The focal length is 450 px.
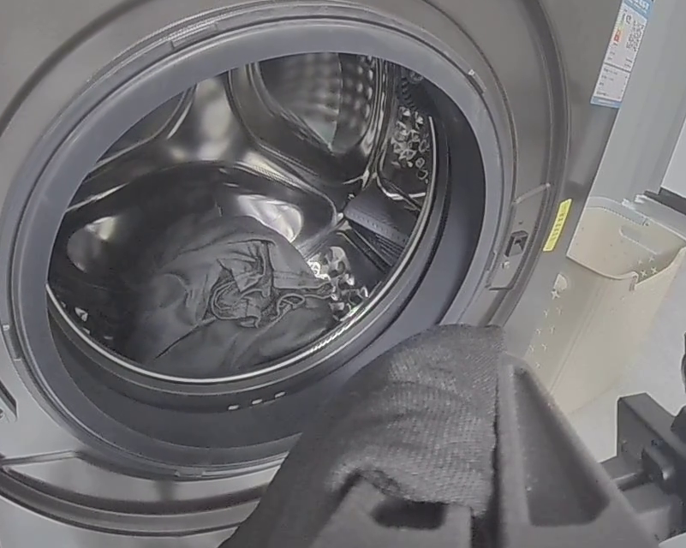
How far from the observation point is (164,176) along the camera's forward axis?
0.509m

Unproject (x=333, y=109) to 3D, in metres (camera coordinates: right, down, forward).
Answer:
(-0.019, -0.214, 0.570)

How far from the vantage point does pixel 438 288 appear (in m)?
0.409

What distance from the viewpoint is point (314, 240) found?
0.662 m

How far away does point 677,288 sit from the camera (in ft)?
4.323

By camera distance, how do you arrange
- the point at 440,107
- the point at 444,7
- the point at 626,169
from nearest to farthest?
1. the point at 444,7
2. the point at 440,107
3. the point at 626,169

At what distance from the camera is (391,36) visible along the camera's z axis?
0.207 metres

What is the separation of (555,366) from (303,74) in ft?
2.046

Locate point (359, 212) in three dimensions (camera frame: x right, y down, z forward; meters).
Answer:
(0.021, -0.083, 0.618)

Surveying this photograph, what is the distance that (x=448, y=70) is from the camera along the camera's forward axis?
24.0 centimetres

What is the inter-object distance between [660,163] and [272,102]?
221.9cm

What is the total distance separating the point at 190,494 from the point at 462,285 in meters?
0.272

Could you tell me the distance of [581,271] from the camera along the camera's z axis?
64.3cm

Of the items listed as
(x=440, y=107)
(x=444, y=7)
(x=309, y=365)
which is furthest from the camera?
(x=309, y=365)

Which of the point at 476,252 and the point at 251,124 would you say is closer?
the point at 476,252

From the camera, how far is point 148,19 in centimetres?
16.3

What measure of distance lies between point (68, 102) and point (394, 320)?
1.091 ft

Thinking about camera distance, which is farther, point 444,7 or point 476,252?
point 476,252

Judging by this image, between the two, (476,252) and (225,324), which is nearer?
(476,252)

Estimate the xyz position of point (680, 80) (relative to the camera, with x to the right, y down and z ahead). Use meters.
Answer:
(1.574, -0.837, 1.552)

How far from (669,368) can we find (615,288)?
55.0cm

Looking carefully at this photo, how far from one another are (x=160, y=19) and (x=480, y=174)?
241mm

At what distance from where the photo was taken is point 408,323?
42.5 cm
